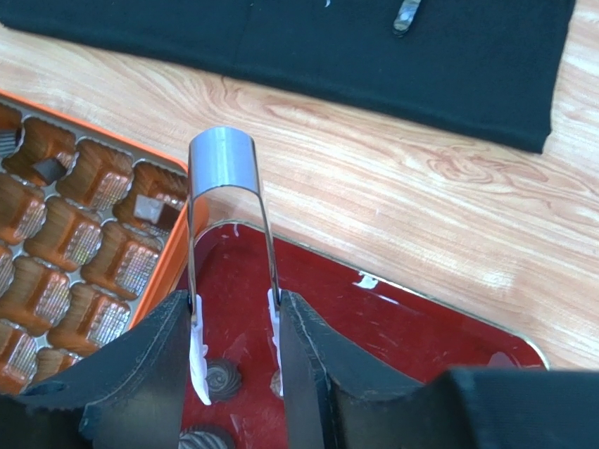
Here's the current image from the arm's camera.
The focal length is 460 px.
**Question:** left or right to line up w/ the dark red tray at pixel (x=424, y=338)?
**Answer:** Measured against the claw, the dark red tray at pixel (x=424, y=338) lies right.

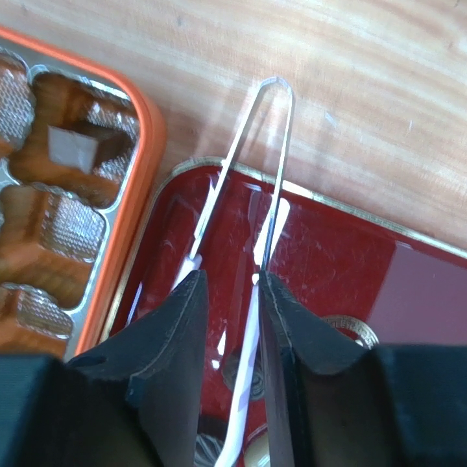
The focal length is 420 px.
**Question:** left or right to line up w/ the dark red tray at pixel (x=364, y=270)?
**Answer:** Measured against the claw, the dark red tray at pixel (x=364, y=270) lies right.

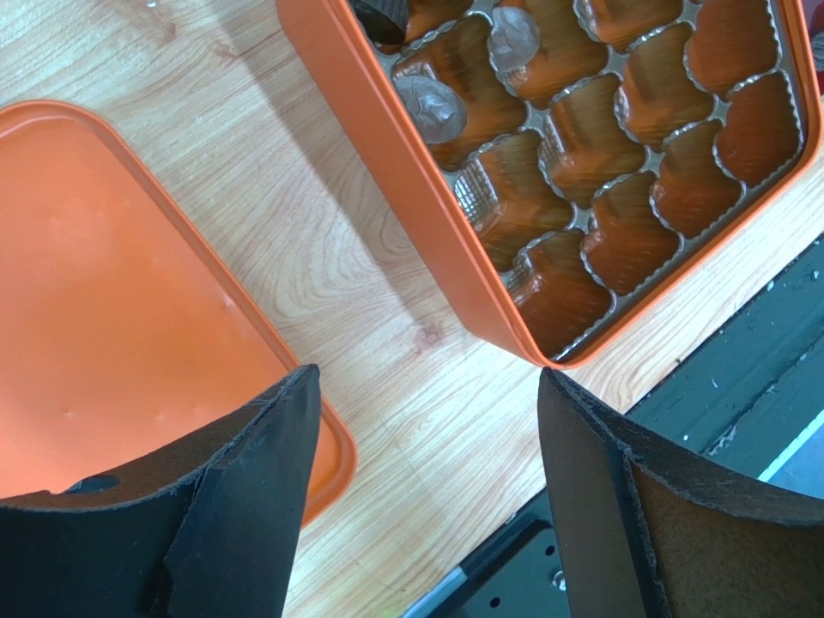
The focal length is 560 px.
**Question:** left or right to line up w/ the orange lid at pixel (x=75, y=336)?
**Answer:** Measured against the claw, the orange lid at pixel (x=75, y=336) lies left.

